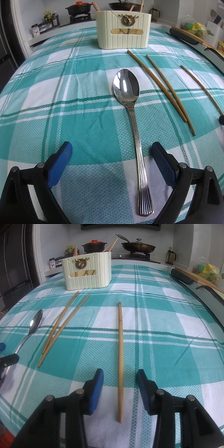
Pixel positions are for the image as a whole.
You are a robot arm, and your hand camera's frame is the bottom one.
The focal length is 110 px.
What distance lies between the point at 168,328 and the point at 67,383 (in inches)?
7.41

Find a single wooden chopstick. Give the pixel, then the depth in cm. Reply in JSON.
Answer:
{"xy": [120, 358], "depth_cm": 13.8}

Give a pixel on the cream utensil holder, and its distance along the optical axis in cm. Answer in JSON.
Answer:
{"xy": [87, 274], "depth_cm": 29.3}

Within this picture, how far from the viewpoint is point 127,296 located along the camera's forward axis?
0.272m

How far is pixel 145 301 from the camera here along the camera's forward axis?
0.249m

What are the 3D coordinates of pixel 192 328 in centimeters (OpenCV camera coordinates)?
(16.9, -2.0, 17.8)

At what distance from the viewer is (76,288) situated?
1.089 feet

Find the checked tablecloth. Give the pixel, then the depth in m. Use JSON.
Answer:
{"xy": [173, 344], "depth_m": 0.151}

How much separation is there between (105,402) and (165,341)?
0.128 meters

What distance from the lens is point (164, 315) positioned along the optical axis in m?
0.208

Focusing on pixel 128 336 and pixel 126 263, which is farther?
pixel 126 263

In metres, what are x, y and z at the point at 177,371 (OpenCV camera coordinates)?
(0.087, 0.048, 0.117)

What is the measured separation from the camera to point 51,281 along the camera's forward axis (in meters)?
0.508

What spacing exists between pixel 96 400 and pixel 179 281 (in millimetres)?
664

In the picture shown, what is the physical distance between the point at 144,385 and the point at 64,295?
0.342 metres

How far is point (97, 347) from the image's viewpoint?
0.154 meters

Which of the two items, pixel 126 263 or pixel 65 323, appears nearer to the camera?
pixel 65 323

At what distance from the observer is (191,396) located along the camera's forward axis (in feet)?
0.180

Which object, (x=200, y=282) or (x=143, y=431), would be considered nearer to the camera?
(x=143, y=431)

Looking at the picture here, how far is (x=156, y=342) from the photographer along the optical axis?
0.156m
